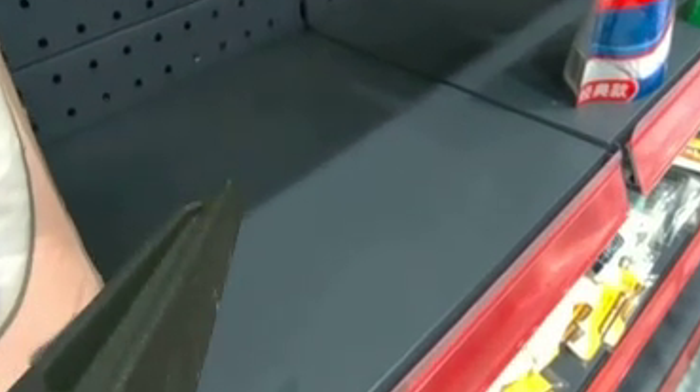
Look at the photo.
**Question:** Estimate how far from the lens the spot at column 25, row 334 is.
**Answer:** ~282 mm

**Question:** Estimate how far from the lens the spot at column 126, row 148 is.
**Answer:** ~467 mm

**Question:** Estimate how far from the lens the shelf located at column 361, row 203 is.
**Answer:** ~386 mm

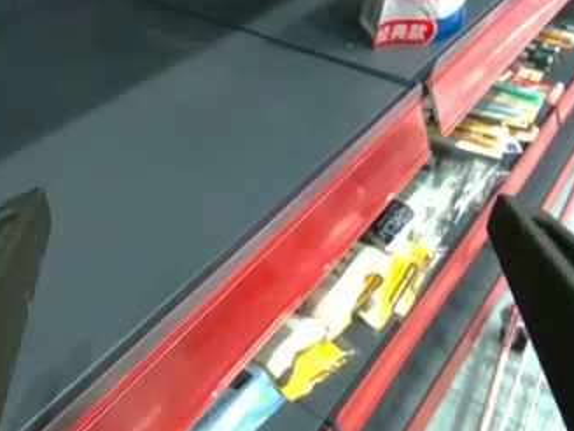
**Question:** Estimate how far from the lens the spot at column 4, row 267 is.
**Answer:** ~100 mm

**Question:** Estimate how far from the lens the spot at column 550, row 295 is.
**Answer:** ~109 mm

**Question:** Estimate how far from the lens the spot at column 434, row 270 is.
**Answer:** ~844 mm

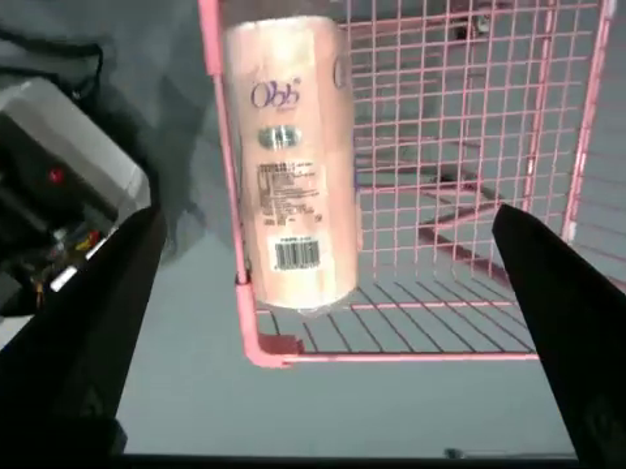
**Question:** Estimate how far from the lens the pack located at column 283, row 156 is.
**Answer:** ~270 mm

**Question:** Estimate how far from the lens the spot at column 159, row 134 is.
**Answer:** ~849 mm

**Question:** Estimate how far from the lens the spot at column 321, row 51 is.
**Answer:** ~259 mm

